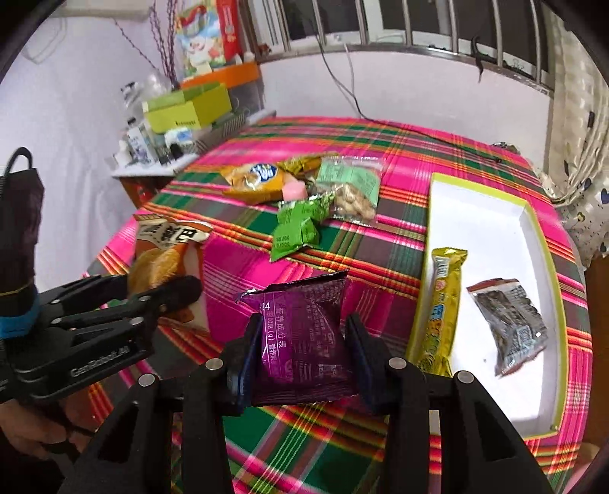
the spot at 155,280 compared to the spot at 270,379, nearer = the spot at 270,379
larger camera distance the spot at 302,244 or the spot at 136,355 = the spot at 302,244
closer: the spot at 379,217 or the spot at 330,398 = the spot at 330,398
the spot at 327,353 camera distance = 9.1 cm
